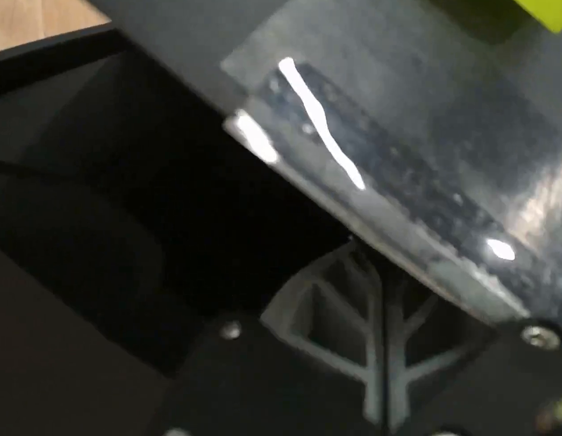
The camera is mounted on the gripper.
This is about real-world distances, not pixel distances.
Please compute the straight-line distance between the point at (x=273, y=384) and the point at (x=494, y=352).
3.7 cm.
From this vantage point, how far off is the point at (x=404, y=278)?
9.9 cm.
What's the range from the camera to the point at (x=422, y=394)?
7.2 cm.
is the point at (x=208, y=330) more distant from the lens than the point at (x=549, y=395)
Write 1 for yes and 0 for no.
1
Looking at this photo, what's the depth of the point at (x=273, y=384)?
7.3 cm.
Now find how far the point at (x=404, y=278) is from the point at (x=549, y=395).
4.2 cm.
